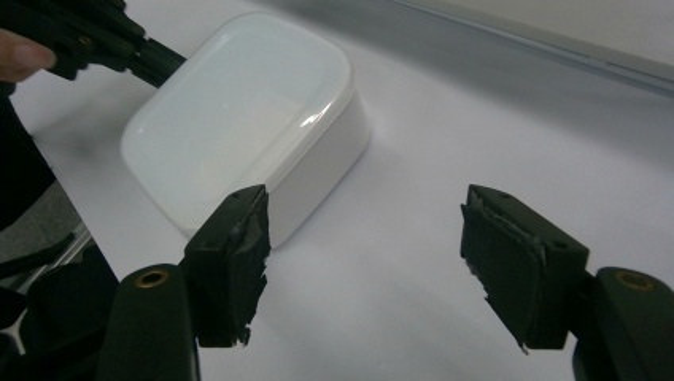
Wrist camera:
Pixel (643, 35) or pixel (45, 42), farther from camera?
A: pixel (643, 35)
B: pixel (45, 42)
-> B
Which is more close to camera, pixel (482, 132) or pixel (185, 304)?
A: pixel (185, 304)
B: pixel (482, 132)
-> A
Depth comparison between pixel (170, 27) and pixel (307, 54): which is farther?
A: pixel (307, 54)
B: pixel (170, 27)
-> B
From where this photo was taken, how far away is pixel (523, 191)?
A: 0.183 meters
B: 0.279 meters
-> A
